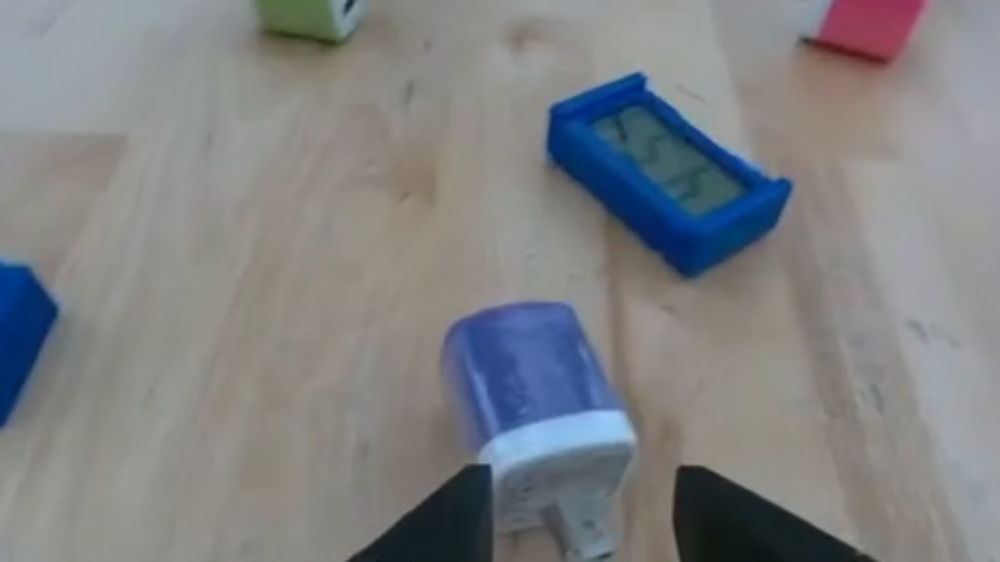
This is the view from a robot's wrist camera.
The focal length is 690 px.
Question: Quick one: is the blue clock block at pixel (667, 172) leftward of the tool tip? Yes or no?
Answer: no

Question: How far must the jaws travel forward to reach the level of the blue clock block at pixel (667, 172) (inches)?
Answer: 3.7 in

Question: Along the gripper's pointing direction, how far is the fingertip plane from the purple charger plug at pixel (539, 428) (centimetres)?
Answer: 1.1 cm

